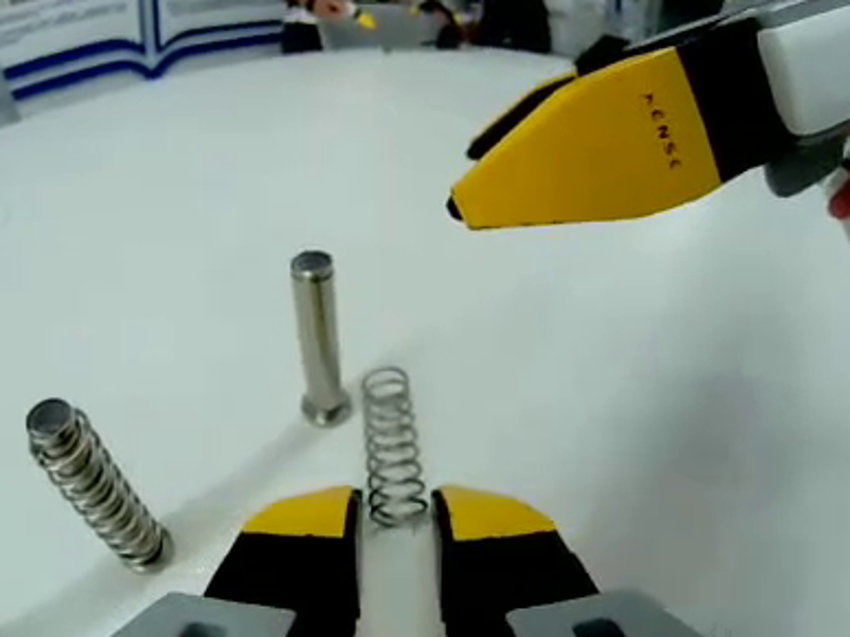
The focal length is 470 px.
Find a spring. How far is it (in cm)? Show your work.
Position in the image: (394, 442)
Edges: (364, 449), (419, 446)
Span in pixels = √((419 − 364)² + (449 − 446)²) = 55 px
Physical span ≈ 1.7 cm
Distance = focal length × physical span ÷ span in pixels = 470 × 1.7 ÷ 55 = 14.5 cm
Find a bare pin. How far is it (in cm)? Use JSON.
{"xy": [315, 339], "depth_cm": 12.8}
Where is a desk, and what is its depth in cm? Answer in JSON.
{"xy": [664, 392], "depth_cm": 15.4}
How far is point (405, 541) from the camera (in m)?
0.110
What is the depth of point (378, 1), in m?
1.359
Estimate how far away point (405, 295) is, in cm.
20.8
